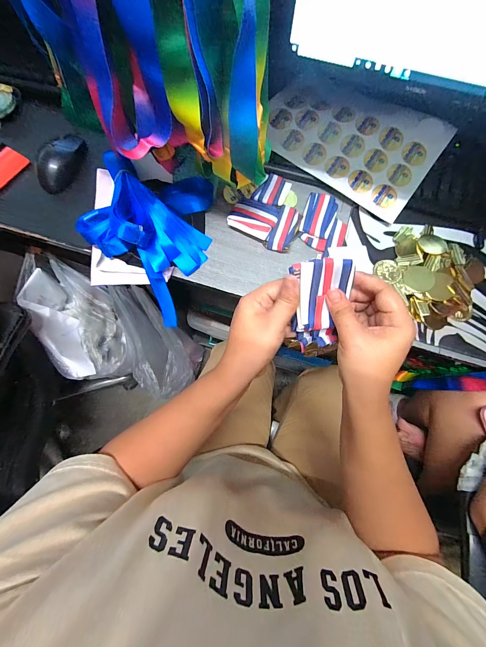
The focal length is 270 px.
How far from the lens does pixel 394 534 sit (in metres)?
0.270

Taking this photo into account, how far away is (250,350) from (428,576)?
0.275 metres

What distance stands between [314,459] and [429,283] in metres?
0.363

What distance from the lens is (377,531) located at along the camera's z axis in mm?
274

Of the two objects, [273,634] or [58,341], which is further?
[58,341]

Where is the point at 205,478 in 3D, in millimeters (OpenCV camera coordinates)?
(-39, 165, 285)

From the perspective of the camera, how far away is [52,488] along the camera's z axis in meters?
0.234

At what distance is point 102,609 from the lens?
5.95 inches

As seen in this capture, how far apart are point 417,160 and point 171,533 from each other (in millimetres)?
619

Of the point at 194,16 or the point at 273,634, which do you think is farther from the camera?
the point at 194,16

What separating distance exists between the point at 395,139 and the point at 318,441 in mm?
559

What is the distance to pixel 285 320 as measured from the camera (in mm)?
257

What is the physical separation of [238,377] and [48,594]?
0.591 ft

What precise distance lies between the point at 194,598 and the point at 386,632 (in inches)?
5.33

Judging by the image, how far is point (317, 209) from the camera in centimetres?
44.6

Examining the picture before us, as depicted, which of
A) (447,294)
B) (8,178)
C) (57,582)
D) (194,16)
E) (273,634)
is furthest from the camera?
(8,178)

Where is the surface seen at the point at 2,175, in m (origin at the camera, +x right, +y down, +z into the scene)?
(-0.407, -0.250, 0.453)

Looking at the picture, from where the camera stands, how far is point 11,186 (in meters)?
0.459

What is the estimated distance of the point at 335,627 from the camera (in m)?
0.184

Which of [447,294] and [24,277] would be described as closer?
[447,294]

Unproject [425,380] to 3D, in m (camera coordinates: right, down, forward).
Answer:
(0.380, 0.119, 0.559)

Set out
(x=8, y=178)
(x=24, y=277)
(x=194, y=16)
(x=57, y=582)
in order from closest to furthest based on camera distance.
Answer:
(x=57, y=582)
(x=194, y=16)
(x=8, y=178)
(x=24, y=277)

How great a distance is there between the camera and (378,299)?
0.252 meters
